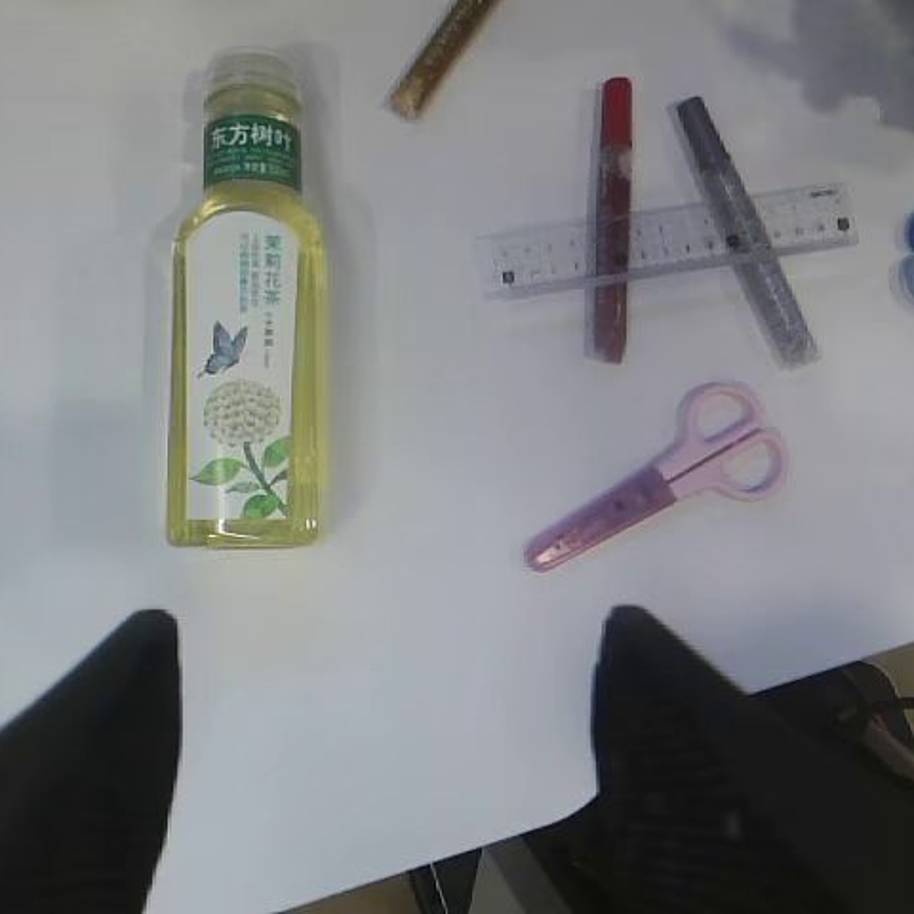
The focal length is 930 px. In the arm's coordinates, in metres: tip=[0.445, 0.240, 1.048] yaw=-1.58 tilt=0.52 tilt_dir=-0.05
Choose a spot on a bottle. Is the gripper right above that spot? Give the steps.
Bottle: pixel (250, 343)
Spot straight below the gripper: (360, 600)
Error right in the image ≈ -0.044 m
Error up in the image ≈ 0.097 m
Image right, in the arm's axes = (cos(yaw), sin(yaw)) = (cos(-1.58), sin(-1.58)) = (-0.009, -1.000)
Image up, in the arm's axes = (-sin(yaw), cos(yaw)) = (1.000, -0.009)
Move = error right * image right + error up * image up = -0.044 * (-0.009, -1.000) + 0.097 * (1.000, -0.009) = (0.097, 0.043) m
Goal = tip + move = (0.445, 0.240) + (0.097, 0.043) = (0.542, 0.283) m
Distance to move = sqrt(0.097^2 + 0.043^2) = 0.106 m
Lined up (within 0.02 m)? 0.106 >= 0.02, so no
